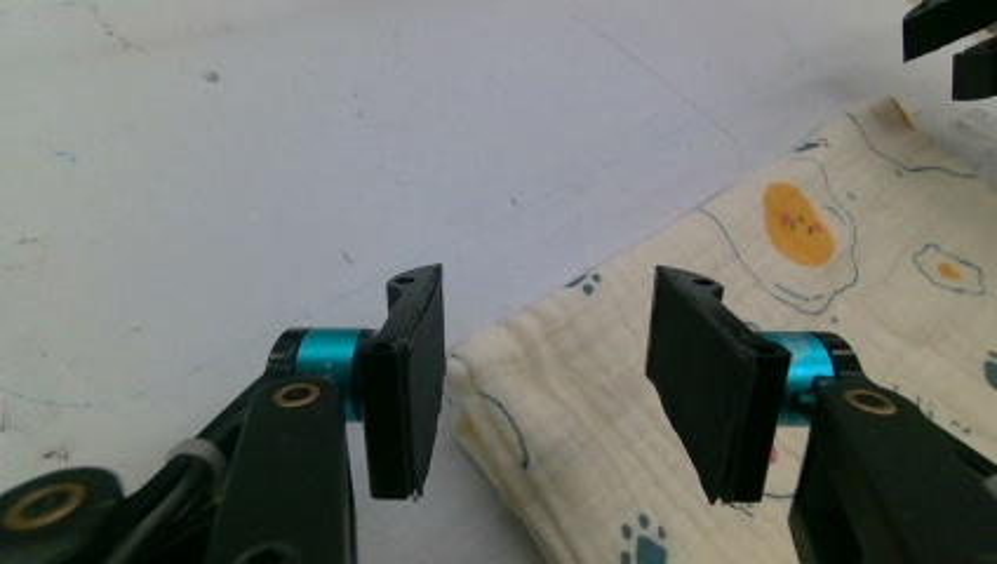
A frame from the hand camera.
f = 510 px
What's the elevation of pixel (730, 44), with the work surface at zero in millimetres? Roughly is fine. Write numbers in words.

zero millimetres

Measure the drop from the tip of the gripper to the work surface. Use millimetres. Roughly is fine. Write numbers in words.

forty-three millimetres

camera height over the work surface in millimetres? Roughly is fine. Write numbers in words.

one hundred thirty-six millimetres

